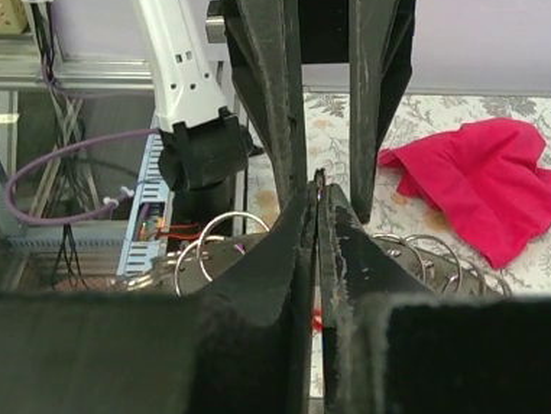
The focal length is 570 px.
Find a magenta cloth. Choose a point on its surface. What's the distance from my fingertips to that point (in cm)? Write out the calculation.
Where the fingertips would meet: pixel (320, 194), depth ≈ 14.9 cm
Magenta cloth: pixel (477, 174), depth ≈ 69.2 cm
Ahead = object depth - fingertip depth = 69.2 - 14.9 = 54.3 cm
Right of the fingertips ≈ 19.0 cm
Down from the fingertips ≈ 4.3 cm
Total distance = √(ahead² + right² + down²) = √(54.3² + 19.0² + 4.3²) = 57.7 cm
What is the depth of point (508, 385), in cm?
3.1
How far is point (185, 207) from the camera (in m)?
0.632
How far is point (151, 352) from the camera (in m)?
0.032
